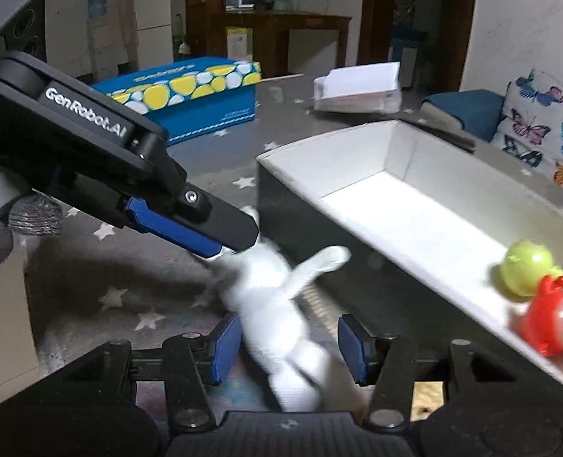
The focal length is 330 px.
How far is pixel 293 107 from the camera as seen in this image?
566mm

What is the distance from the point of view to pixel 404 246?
0.28m

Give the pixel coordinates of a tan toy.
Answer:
[427, 396]

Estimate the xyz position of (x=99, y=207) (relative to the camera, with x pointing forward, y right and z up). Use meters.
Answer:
(0.172, -0.105, 0.013)

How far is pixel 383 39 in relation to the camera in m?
2.23

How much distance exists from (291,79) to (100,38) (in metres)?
4.06

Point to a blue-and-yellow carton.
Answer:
(185, 96)

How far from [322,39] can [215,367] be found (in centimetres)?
285.8

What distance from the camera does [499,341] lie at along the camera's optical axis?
13.3 centimetres

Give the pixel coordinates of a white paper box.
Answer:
(359, 88)

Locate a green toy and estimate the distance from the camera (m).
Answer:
[528, 267], 0.212 m

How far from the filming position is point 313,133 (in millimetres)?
476

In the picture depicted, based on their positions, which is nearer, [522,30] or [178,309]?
[178,309]

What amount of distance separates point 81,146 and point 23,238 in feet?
0.93

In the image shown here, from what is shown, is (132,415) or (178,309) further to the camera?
(178,309)

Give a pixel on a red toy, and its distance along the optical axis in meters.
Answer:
(552,325), 0.164 meters

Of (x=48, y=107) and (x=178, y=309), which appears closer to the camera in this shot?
(x=48, y=107)

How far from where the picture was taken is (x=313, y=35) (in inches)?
96.73

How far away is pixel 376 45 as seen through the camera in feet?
7.28

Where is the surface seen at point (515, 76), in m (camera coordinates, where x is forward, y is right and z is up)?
(1.429, 1.356, 0.904)

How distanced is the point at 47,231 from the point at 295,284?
0.13 metres

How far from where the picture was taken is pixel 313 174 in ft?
1.01
